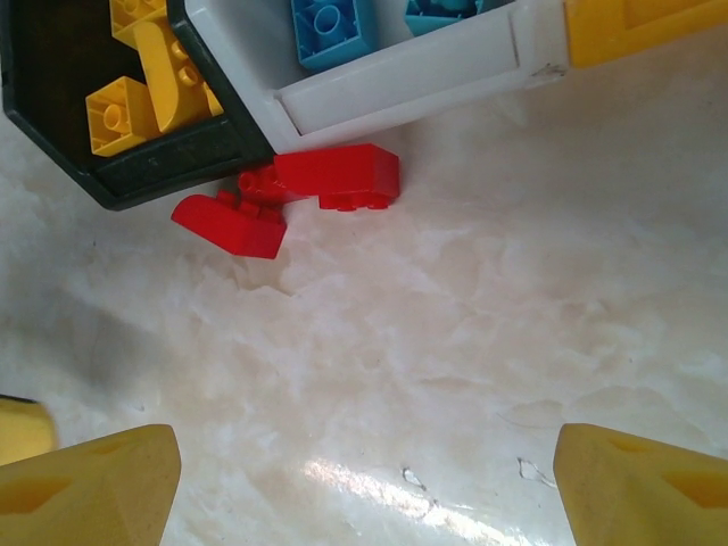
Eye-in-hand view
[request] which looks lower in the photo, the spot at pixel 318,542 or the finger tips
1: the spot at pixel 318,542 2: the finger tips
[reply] 1
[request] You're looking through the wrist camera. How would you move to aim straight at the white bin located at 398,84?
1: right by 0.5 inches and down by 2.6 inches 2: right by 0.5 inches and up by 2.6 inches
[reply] 2
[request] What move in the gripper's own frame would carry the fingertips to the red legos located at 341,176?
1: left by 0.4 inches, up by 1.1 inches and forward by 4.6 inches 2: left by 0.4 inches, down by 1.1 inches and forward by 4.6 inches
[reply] 1
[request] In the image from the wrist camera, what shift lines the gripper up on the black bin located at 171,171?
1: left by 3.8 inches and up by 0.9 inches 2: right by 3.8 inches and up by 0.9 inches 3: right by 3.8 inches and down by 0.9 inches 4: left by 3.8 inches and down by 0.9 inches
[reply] 1
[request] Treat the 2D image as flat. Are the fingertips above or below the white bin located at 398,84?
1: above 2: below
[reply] 2
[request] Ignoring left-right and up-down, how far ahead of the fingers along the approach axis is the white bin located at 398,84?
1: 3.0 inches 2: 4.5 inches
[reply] 2
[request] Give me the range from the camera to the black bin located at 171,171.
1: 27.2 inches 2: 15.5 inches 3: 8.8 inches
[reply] 3
